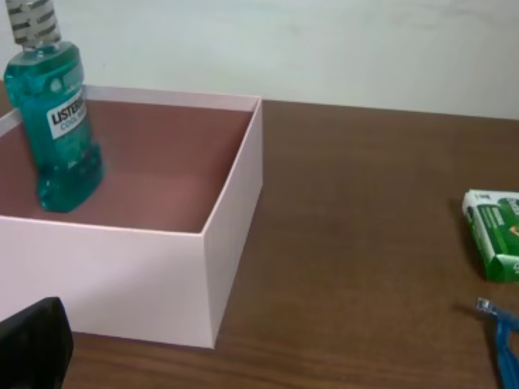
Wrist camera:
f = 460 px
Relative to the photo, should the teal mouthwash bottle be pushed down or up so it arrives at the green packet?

down

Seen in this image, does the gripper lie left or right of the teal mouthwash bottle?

right

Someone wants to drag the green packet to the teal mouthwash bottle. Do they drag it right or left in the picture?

left

